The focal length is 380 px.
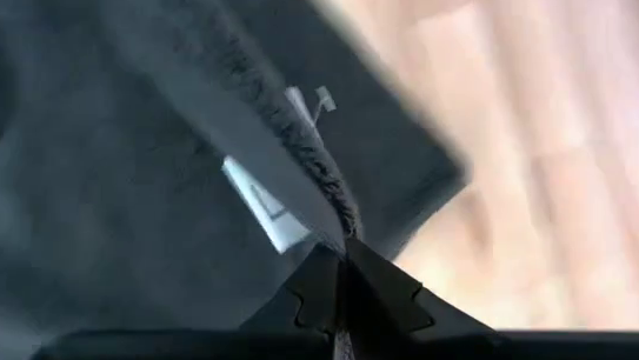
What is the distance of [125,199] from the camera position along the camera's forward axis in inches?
8.57

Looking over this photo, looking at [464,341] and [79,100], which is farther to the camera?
[79,100]

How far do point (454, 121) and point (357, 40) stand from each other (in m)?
0.083

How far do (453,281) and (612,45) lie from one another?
0.182 meters

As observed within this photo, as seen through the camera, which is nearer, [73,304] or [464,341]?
[464,341]

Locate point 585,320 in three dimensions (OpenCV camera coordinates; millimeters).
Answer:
(172, 91, 246)

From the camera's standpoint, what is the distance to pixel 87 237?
0.717ft

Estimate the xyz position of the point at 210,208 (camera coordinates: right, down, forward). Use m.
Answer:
(-0.063, 0.017, 0.218)

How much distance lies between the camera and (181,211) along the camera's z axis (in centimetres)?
21.8

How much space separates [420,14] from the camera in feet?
0.829

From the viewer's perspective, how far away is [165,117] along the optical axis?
8.44 inches

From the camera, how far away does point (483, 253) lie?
0.248m

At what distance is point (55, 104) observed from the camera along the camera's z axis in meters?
0.217

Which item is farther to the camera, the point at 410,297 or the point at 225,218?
the point at 225,218

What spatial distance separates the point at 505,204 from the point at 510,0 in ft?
0.432

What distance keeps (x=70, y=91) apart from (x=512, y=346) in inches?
9.92

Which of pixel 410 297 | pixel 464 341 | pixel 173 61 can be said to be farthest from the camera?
pixel 173 61

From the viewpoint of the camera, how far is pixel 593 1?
0.251 meters

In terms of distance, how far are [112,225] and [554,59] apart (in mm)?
294

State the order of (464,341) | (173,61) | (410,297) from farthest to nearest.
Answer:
1. (173,61)
2. (410,297)
3. (464,341)

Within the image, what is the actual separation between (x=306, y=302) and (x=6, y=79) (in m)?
0.247

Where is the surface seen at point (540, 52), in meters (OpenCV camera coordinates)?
(0.142, -0.082, 0.251)

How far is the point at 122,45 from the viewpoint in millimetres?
214
